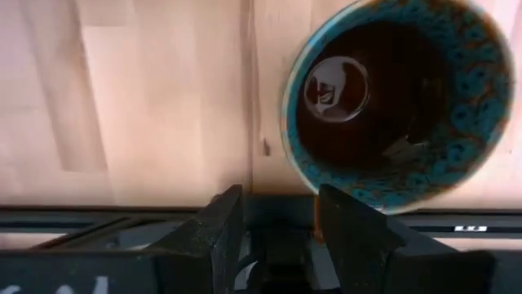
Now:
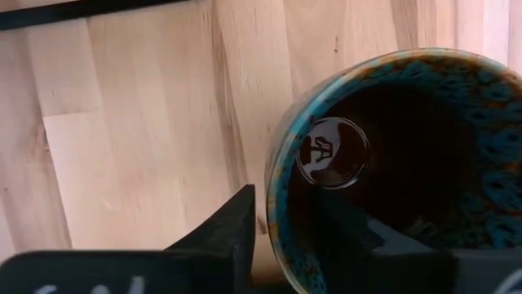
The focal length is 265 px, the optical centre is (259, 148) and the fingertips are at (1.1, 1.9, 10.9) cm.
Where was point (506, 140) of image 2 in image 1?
[475, 77]
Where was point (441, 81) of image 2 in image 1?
[435, 20]
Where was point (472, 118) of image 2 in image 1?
[454, 57]
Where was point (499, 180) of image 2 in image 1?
[463, 112]
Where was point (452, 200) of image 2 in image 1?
[428, 130]
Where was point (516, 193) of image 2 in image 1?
[474, 121]
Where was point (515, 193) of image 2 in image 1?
[473, 121]
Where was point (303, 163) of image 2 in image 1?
[310, 97]
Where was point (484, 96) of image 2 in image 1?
[465, 37]
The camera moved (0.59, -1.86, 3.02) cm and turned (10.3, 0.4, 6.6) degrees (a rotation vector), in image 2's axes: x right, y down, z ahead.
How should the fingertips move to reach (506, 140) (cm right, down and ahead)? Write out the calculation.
Match in image 1: (475, 77)
Lens distortion: small
Corrected for the turn = (475, 77) rotated by (-10.3, -0.4, -6.6) degrees = (457, 103)
Shift in x = 457 - 506 = -49 px
Pixels from centre = 457 - 259 = 198 px
Depth = (focal length * move right - pixels from centre * move ahead) / shift = (265 * 0.59 - 198 * 3.02) / (-49) = (156.35 - 597.96) / (-49) = -441.61 / (-49) = 9.0 cm
Right of the camera = (x - centre x) * depth / focal length = (506 - 259) * 9.0 / 265 = 8.4 cm
Down from the camera = (y - centre y) * depth / focal length = (140 - 148) * 9.0 / 265 = -0.3 cm
From the fingertips = (right, down, depth) - fingertips = (8.4, -0.3, 9.0) - (1.1, 1.9, 10.9) = (7.3, -2.2, -1.9) cm
Is that point where the fingertips would close? no
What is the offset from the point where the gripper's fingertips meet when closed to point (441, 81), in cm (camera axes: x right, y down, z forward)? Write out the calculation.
Match in image 1: (435, 20)
Lens distortion: small
Corrected for the turn = (435, 20) rotated by (-10.3, -0.4, -6.6) degrees = (408, 58)
Shift in x = 408 - 441 = -33 px
Pixels from centre = 408 - 259 = 149 px
Depth = (focal length * move right - pixels from centre * move ahead) / shift = (265 * 0.59 - 149 * 3.02) / (-33) = (156.35 - 449.98) / (-33) = -293.63 / (-33) = 8.9 cm
Right of the camera = (x - centre x) * depth / focal length = (441 - 259) * 8.9 / 265 = 6.1 cm
Down from the camera = (y - centre y) * depth / focal length = (81 - 148) * 8.9 / 265 = -2.3 cm
From the fingertips = (right, down, depth) - fingertips = (6.1, -2.3, 8.9) - (1.1, 1.9, 10.9) = (5.0, -4.2, -2.0) cm
Is that point where the fingertips would close? no
